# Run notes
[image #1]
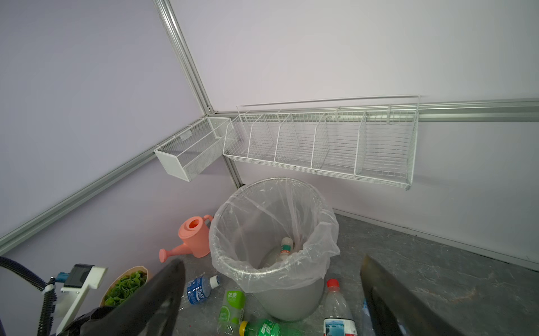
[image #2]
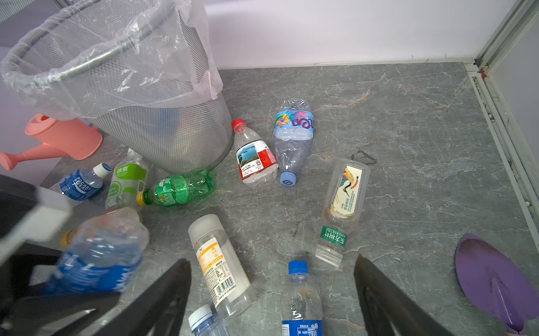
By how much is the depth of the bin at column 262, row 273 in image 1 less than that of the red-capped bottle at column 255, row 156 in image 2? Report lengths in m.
0.064
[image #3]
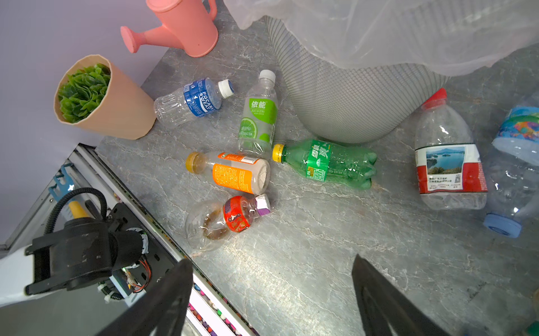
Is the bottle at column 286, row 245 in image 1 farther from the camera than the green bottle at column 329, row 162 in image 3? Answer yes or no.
yes
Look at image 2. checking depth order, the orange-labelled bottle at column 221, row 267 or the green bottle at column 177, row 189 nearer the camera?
orange-labelled bottle
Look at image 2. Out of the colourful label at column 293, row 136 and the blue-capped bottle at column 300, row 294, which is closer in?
blue-capped bottle
